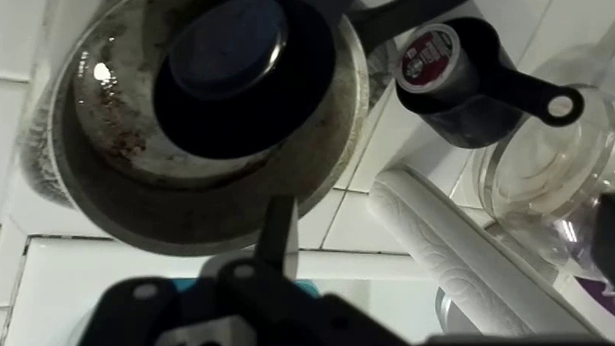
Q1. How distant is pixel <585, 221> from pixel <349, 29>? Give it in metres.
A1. 0.288 metres.

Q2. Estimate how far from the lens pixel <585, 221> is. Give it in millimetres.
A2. 451 millimetres.

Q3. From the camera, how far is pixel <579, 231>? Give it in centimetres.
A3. 44.2 centimetres.

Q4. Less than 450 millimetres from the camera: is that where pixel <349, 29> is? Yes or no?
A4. Yes.

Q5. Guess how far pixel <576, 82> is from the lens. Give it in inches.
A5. 18.8 inches.

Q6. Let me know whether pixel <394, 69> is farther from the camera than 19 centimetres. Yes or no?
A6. Yes.

